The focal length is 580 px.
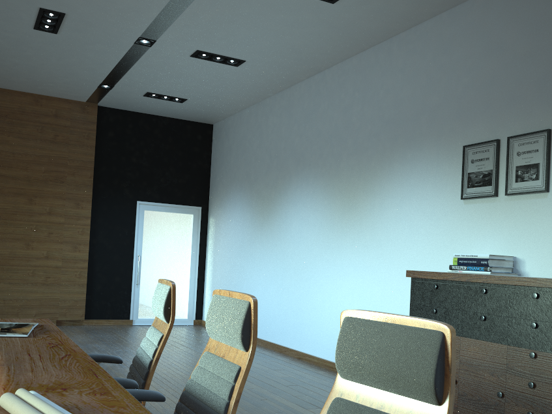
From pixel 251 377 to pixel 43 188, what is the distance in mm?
5138

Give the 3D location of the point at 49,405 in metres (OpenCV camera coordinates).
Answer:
(-0.58, 0.51, 1.43)

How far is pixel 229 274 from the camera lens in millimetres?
9583

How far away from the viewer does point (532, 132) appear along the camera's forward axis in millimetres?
4660

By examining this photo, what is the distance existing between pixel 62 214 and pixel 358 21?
577 centimetres

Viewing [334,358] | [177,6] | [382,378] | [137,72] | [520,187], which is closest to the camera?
[382,378]

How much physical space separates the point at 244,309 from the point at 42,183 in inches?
315

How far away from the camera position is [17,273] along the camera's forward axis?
891 cm

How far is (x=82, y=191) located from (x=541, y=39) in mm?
7182

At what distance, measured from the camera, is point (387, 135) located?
6282 millimetres

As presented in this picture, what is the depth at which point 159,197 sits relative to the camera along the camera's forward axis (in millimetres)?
10207

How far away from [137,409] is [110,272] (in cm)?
844

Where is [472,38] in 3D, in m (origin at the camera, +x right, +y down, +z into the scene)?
(1.76, -1.50, 5.37)

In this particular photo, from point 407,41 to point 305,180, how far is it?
226 centimetres

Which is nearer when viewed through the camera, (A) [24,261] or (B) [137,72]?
(B) [137,72]

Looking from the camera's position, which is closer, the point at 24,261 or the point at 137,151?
the point at 24,261

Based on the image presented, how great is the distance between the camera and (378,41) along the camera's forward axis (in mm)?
6505

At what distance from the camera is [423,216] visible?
5674 millimetres

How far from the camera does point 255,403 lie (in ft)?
16.2

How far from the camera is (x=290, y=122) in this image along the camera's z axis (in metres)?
8.18

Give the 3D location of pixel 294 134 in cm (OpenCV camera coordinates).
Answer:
(25, -99, 807)

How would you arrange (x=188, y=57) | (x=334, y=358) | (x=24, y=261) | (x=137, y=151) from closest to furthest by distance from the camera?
(x=334, y=358) < (x=188, y=57) < (x=24, y=261) < (x=137, y=151)

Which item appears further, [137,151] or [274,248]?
[137,151]
